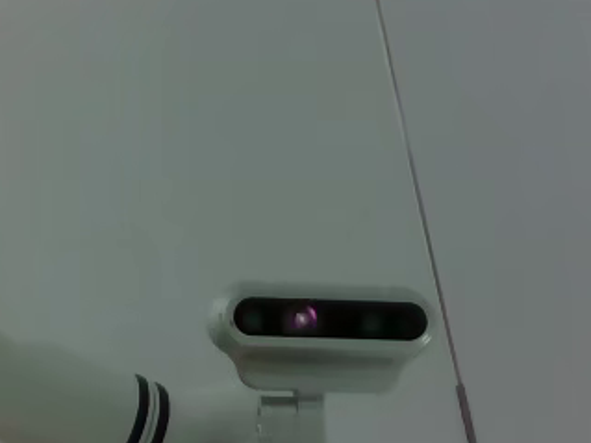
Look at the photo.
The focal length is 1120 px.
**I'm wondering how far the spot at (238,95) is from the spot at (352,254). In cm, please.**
13.5 cm.

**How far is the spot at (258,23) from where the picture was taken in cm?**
77.6 cm.

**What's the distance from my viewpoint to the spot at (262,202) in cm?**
77.6 cm.

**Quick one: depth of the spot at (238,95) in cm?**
77.6 cm.

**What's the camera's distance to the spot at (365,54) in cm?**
77.8 cm.

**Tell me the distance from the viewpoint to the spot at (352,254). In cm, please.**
77.5 cm.

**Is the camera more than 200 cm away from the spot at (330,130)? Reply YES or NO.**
NO.

